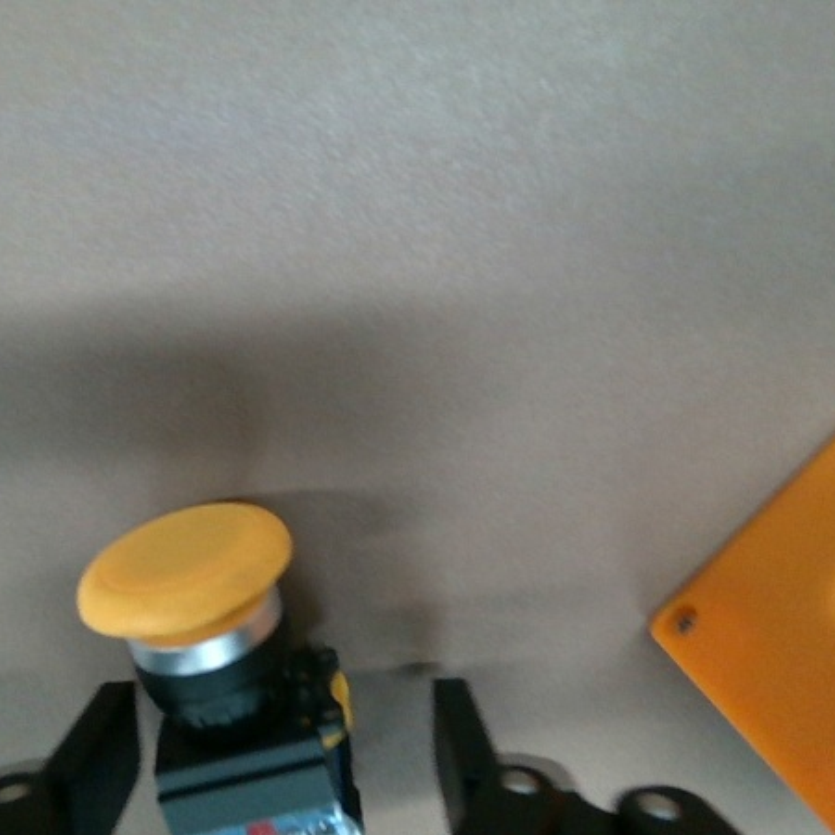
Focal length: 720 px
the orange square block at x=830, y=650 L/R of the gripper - right
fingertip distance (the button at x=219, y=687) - 1.8 inches
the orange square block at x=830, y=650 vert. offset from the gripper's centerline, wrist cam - up: 1.3 inches
